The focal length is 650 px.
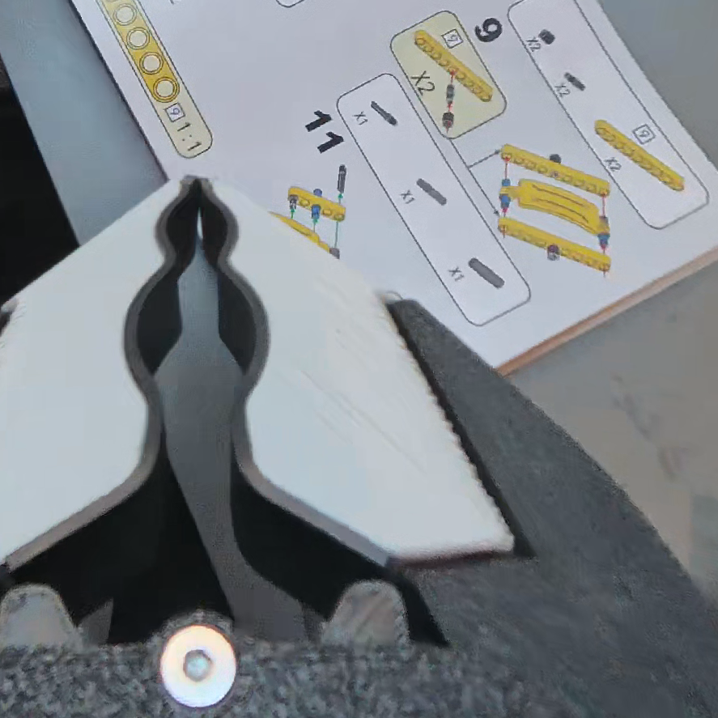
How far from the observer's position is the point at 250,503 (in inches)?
2.99

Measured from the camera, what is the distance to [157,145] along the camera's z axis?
16.8cm

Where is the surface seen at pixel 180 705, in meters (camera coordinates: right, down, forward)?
(-0.014, 0.026, 0.053)

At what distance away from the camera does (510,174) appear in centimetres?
18.3

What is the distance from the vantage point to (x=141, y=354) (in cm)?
8.8

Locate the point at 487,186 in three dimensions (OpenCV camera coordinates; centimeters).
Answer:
(3.2, -4.8, 18.2)

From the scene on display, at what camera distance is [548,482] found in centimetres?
8.2

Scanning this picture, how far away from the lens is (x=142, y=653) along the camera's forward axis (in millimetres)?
55

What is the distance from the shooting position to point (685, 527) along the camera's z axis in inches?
7.25

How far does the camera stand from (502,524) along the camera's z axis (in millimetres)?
76

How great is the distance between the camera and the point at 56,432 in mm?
72
